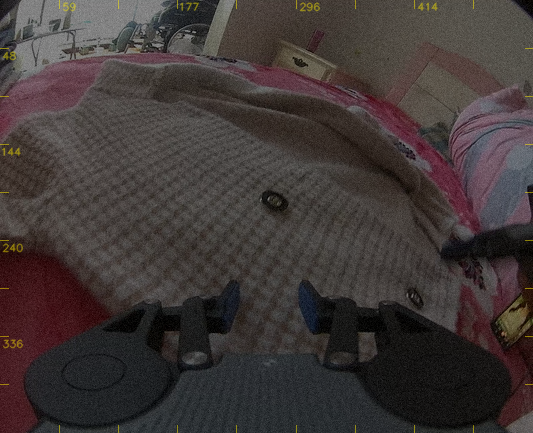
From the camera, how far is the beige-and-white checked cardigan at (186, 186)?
Somewhere near 8.2 in.
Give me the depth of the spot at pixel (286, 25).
Estimated at 52.2 in.
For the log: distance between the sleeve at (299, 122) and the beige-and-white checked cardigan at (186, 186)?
Best guess: 9.1 in.
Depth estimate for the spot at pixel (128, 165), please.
Roughly 7.7 in from the viewpoint.
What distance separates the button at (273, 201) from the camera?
The depth is 9.0 in.
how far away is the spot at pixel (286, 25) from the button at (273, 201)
69.3 in or so.
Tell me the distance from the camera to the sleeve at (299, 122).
I'd estimate 14.2 in.
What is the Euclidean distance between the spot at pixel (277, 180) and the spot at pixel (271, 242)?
Around 3.3 in, point to point.
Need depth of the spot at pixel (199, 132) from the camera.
Its depth is about 10.9 in.
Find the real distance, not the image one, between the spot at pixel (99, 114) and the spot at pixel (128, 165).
Straight line: 4.4 in.
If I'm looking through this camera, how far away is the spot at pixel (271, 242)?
That's 7.8 in.
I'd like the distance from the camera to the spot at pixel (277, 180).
Somewhere near 10.0 in.
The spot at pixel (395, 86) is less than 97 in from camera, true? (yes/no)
Yes
